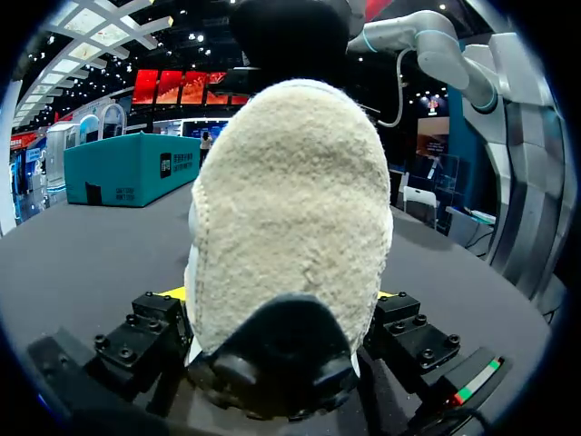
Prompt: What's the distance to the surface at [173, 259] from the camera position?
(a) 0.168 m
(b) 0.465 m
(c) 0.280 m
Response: (a)

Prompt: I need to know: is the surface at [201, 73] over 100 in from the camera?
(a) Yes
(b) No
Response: (a)

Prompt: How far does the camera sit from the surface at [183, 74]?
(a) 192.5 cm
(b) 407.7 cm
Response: (b)

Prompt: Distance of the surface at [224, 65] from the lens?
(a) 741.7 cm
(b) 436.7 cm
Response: (b)

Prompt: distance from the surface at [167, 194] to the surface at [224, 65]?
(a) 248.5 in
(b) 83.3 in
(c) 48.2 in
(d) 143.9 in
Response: (a)

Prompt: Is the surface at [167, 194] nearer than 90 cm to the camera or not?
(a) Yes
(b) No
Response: (a)

